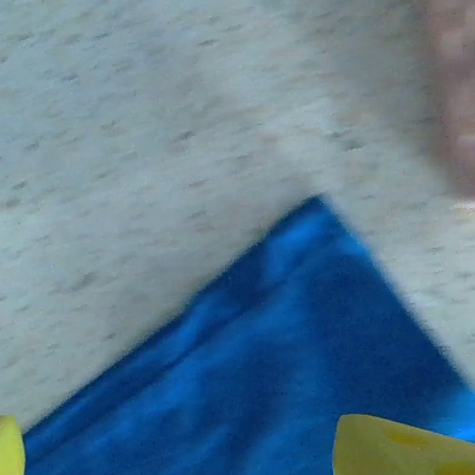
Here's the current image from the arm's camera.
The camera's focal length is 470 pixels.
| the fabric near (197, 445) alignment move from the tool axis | 8mm to the right, then 58mm down. |
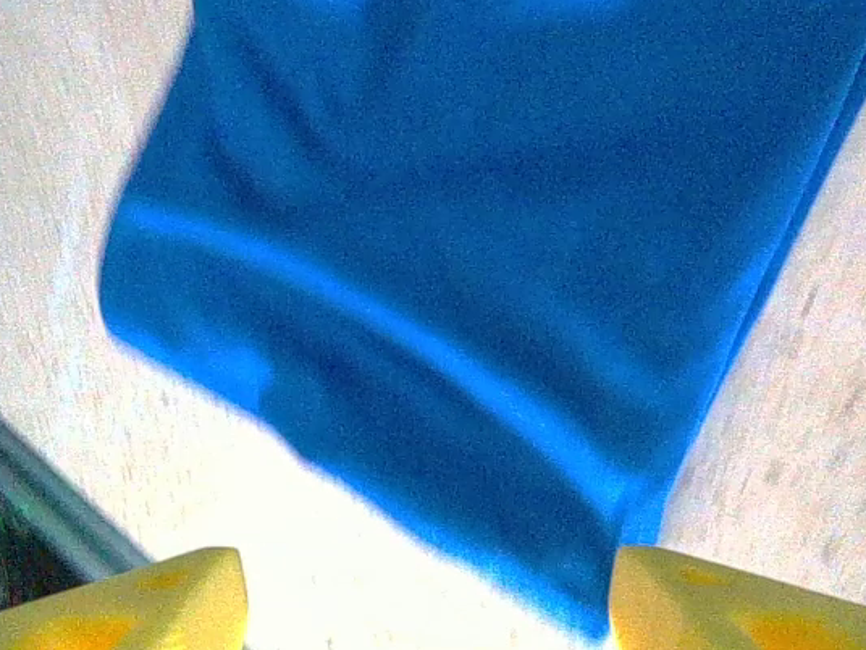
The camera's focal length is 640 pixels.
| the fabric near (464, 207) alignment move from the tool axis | 12mm to the right, then 23mm up. |
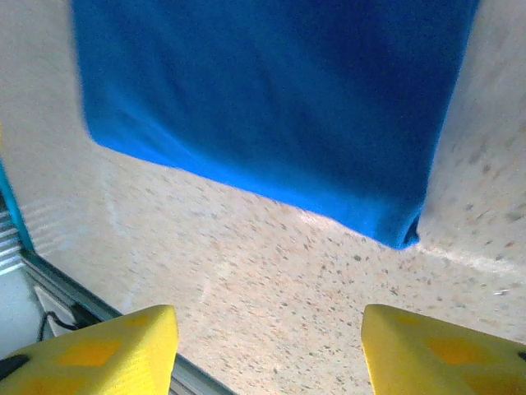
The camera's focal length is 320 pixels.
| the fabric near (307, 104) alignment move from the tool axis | 18mm to the right, then 47mm up. |
